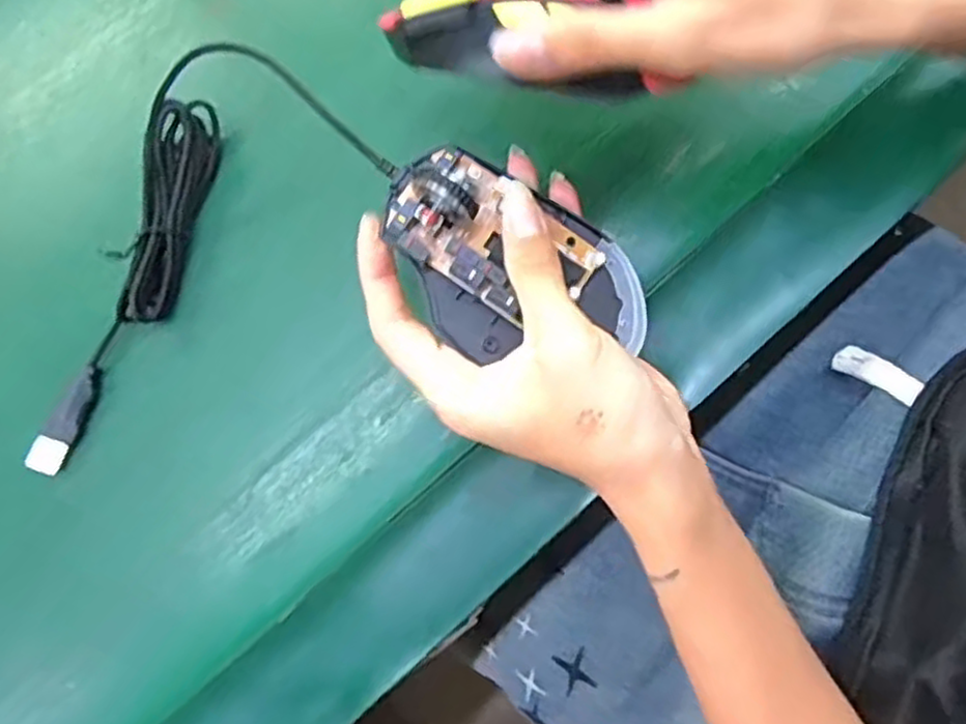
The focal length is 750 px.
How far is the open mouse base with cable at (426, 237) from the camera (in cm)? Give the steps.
Edge pixels: (25, 454), (649, 322)
Actual span ~ 26.4 cm
Apparent span = sqrt((649 - 25)**2 + (454 - 322)**2) = 638 px
Depth = focal length * actual span / apparent span = 750 * 26.4 / 638 = 31.0 cm
